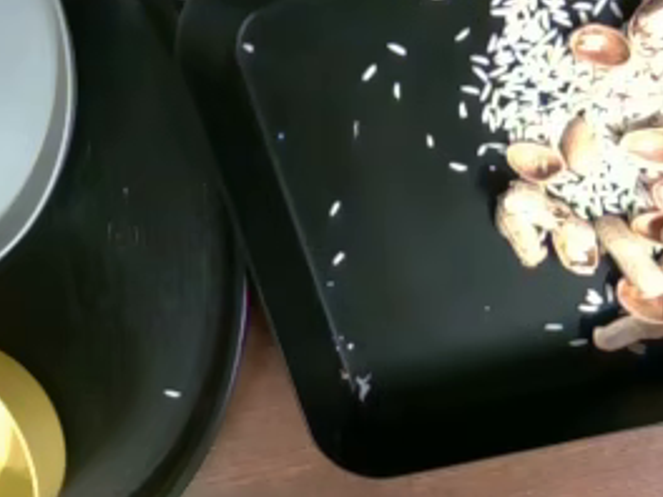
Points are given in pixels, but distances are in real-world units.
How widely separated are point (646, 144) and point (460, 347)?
0.317 ft

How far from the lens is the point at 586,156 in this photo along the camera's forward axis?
29.7 centimetres

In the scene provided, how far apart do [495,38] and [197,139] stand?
0.118 meters

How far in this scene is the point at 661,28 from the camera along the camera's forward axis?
0.930 ft

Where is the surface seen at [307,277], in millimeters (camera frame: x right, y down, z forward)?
(-10, 12, 325)

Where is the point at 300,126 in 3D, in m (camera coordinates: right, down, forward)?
(-0.013, -0.046, 0.317)

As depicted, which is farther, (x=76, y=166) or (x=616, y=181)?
(x=76, y=166)

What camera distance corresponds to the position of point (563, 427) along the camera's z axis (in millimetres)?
297

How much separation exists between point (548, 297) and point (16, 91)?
0.229m

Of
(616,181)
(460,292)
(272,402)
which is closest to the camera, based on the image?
(616,181)

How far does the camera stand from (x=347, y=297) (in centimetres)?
32.7

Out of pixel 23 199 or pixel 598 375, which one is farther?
pixel 23 199

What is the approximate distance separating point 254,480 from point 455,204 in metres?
0.148

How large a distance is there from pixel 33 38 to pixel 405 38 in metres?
0.151

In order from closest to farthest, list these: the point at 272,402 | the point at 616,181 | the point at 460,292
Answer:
1. the point at 616,181
2. the point at 460,292
3. the point at 272,402

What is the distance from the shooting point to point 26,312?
356 mm

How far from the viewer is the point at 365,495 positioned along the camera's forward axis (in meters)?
0.345

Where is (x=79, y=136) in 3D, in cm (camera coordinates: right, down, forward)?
(-10.6, -4.7, 33.5)

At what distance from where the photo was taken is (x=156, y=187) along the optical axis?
1.093 feet

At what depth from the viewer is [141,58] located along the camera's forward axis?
324 millimetres

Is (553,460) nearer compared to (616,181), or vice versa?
(616,181)

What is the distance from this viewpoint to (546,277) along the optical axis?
31.1 centimetres
